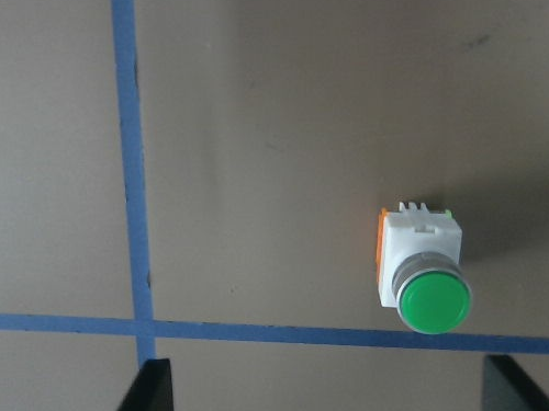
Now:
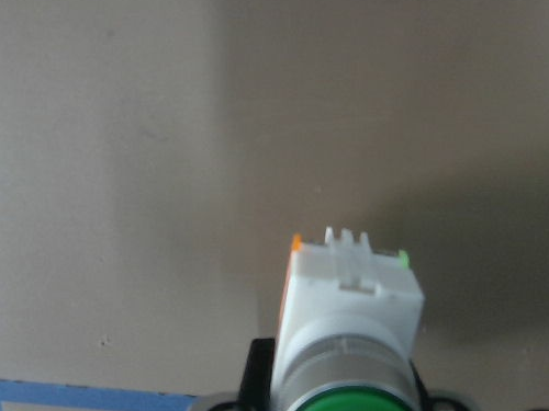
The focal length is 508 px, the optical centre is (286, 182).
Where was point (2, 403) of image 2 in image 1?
[155, 339]
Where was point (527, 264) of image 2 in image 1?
[519, 227]
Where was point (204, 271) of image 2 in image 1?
[305, 237]
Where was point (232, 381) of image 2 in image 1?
[320, 316]
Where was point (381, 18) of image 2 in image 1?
[423, 72]
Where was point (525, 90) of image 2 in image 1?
[513, 114]
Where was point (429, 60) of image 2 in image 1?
[453, 97]
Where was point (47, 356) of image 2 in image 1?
[192, 302]
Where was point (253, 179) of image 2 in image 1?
[339, 175]
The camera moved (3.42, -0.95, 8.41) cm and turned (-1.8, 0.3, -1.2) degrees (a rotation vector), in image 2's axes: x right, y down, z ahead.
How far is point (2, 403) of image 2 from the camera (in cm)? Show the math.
In image 1: (155, 339)
Lens distortion: small
Without the rotation = (155, 339) rotated by (1.8, -0.3, 1.2) degrees = (150, 319)
Disparity in x = 150 - 2 = 148 px
Pixels from centre = 150 - 286 = -136 px
Depth = (focal length · move right - pixels from centre · move ahead) / disparity = (508 · 3.42 - (-136) · 8.41) / 148 = (1737.36 - (-1143.76)) / 148 = 2881.12 / 148 = 19.5 cm
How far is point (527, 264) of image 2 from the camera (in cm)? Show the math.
In image 1: (519, 227)
Lens distortion: small
Without the rotation = (519, 227) rotated by (1.8, -0.3, 1.2) degrees = (514, 216)
Disparity in y = 216 - 264 = -48 px
Pixels from centre = 216 - 182 = 34 px
Depth = (focal length · move down - pixels from centre · move ahead) / disparity = (508 · (-0.95) - 34 · 8.41) / (-48) = (-482.6 - 285.94) / (-48) = -768.54 / (-48) = 16.0 cm
